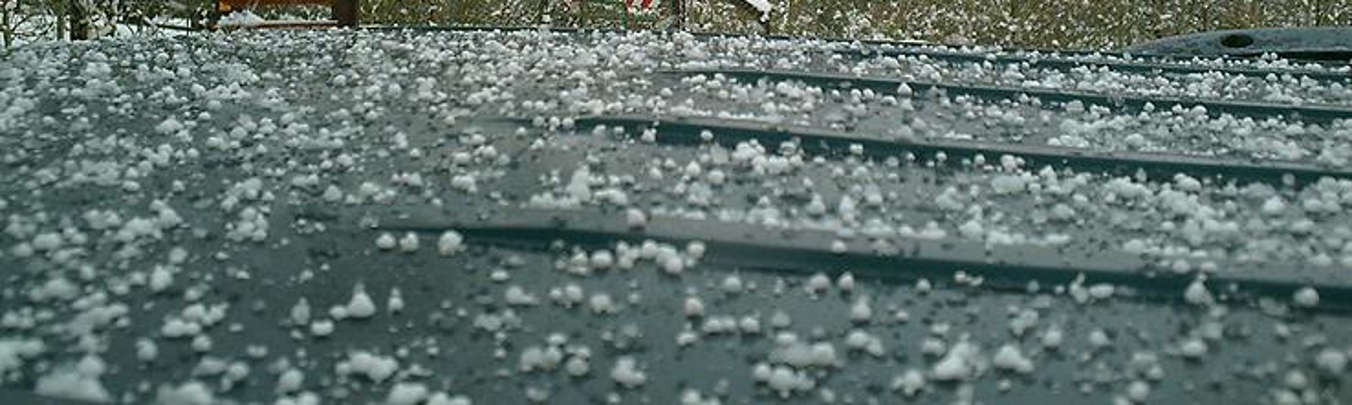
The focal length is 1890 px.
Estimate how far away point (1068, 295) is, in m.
1.03
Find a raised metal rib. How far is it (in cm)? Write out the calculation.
Location: (1090, 63)
Edge pixels: (838, 52), (1351, 77)
Span in pixels = √((1351 − 838)² + (77 − 52)²) = 514 px
Real span ≈ 42.0 cm
Distance = focal length × real span / span in pixels = 1890 × 42.0 / 514 = 154.4 cm
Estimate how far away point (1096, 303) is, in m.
1.03
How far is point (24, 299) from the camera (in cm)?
101.2
